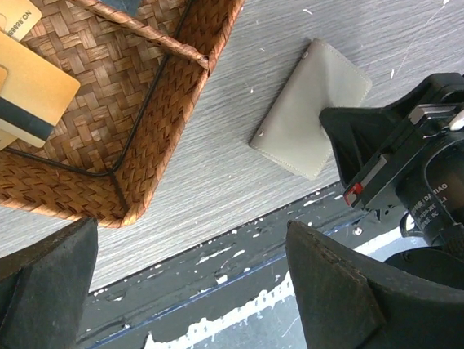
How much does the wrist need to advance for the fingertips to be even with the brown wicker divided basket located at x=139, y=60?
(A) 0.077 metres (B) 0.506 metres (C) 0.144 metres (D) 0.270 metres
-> (C)
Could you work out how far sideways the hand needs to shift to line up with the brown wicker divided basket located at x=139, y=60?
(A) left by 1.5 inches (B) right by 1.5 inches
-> (A)
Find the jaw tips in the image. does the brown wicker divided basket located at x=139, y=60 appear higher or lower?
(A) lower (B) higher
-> (B)
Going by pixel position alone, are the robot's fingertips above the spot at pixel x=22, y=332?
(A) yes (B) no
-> (A)
